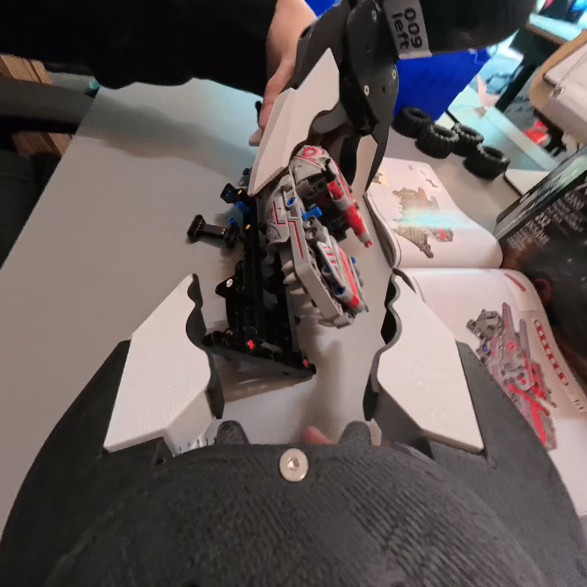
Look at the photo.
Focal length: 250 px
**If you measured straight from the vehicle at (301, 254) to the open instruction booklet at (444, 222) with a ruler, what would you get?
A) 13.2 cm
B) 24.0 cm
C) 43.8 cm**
B) 24.0 cm

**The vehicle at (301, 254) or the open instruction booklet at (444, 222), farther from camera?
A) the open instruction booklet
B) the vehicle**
A) the open instruction booklet

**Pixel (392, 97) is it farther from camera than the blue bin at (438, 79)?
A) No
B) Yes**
A) No

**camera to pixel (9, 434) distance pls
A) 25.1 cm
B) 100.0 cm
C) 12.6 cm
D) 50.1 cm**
C) 12.6 cm

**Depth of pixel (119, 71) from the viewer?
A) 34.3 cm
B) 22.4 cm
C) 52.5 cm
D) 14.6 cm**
B) 22.4 cm

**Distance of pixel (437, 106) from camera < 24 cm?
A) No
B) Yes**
A) No

